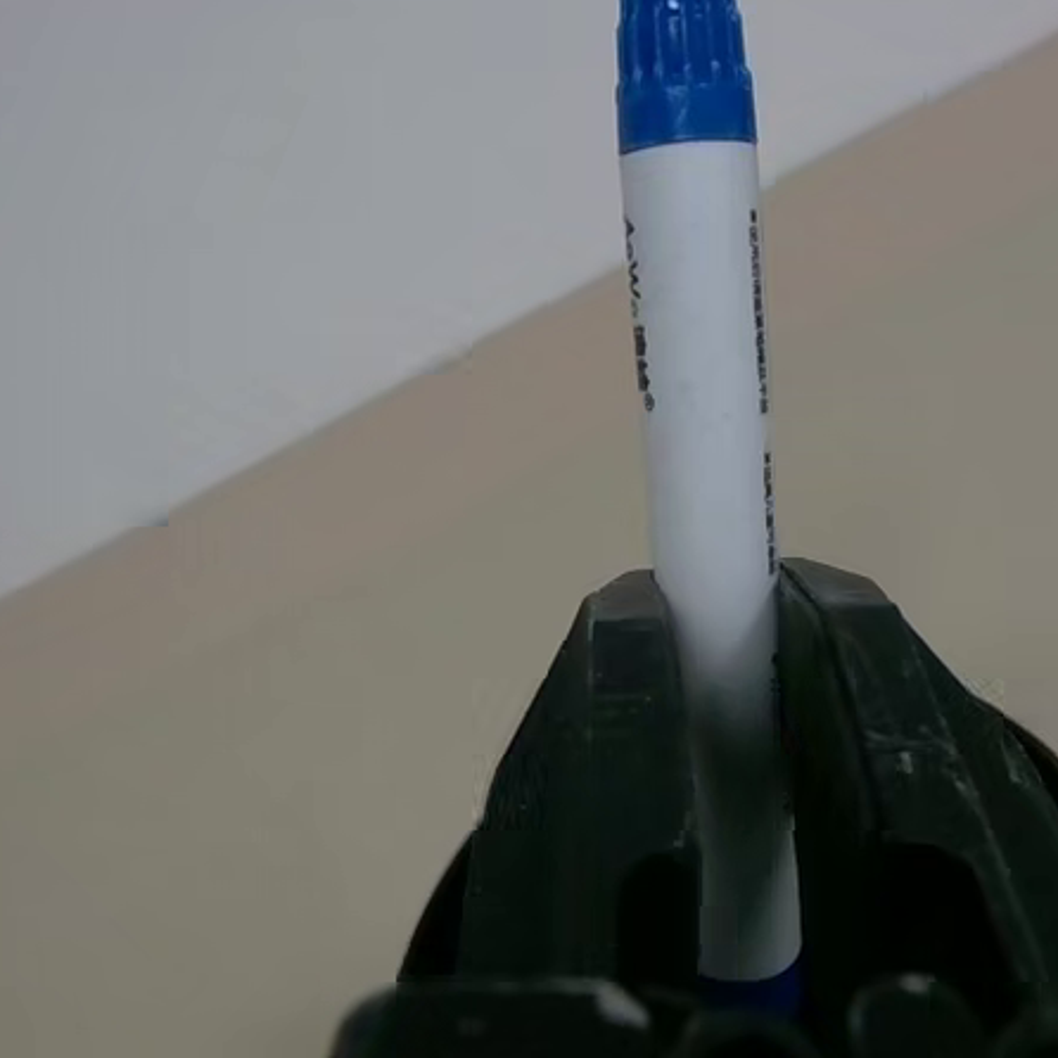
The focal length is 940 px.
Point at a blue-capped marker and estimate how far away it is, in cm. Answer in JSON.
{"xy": [684, 79], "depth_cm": 8.4}
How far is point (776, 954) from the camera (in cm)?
9.5
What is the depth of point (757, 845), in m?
0.092
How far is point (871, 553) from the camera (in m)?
0.300
